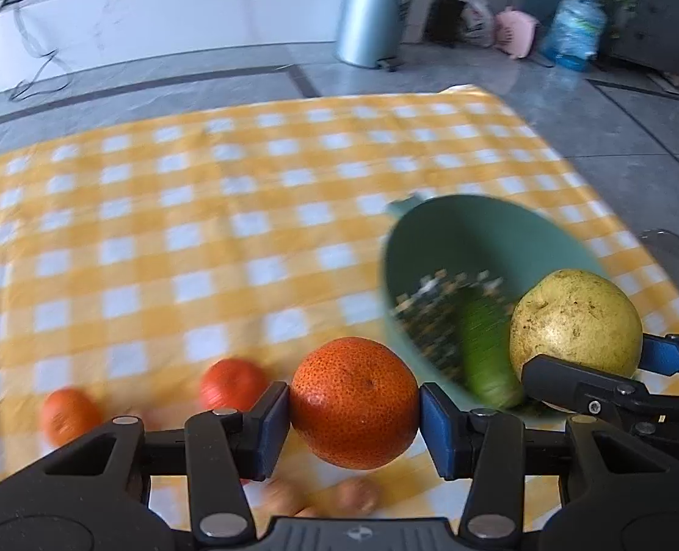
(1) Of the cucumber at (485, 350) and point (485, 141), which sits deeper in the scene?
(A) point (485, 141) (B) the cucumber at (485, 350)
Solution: A
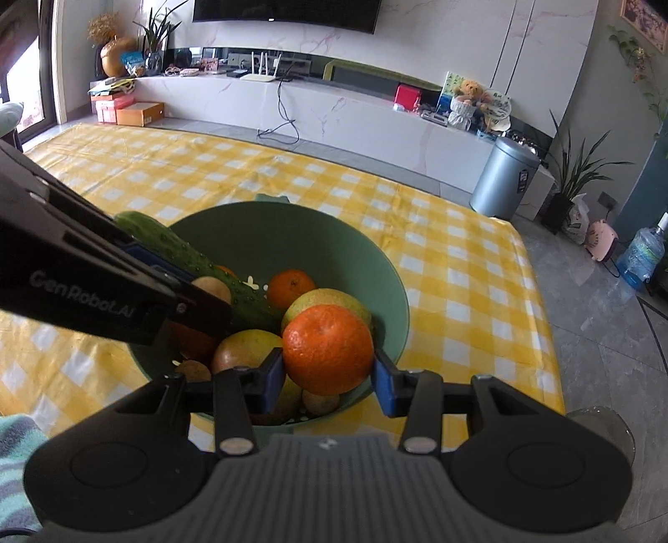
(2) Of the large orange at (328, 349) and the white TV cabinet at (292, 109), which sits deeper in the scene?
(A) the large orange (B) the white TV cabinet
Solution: B
